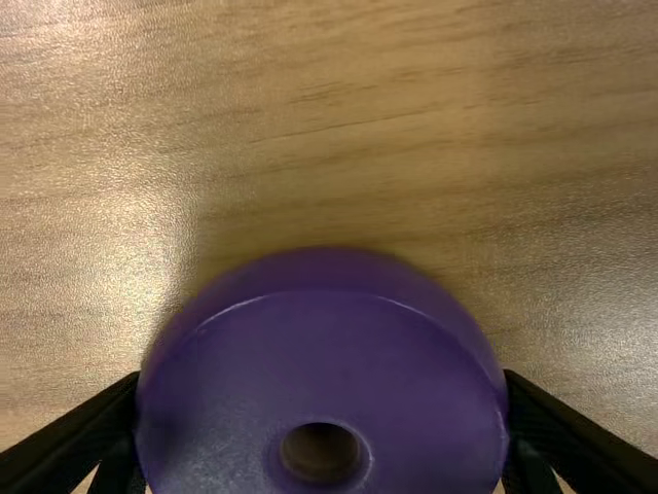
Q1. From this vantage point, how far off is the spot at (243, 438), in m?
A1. Roughly 0.08 m.

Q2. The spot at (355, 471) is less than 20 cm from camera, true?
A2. Yes.

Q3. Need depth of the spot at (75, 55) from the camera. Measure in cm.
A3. Roughly 7 cm.

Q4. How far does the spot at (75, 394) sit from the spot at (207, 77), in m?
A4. Roughly 0.08 m.

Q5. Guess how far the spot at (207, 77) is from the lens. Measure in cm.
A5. Roughly 7 cm.

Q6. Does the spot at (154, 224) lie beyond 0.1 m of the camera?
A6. No.

